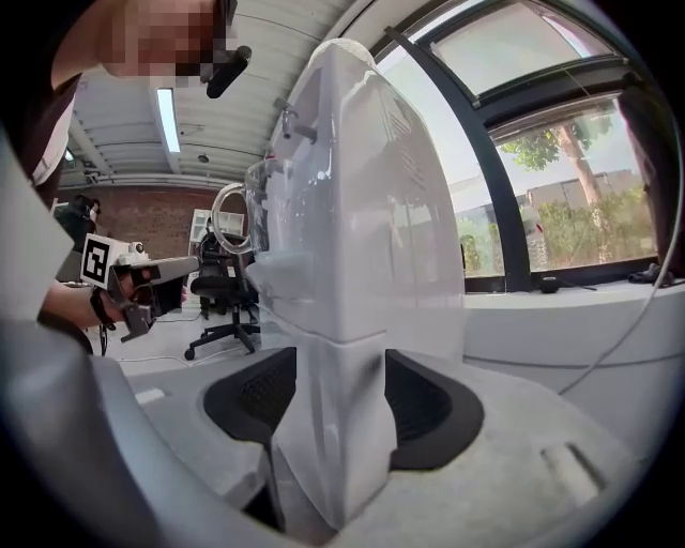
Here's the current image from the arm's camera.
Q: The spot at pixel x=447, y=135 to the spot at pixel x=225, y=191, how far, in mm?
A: 893 millimetres.
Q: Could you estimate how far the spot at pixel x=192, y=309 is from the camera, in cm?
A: 208.9 centimetres.
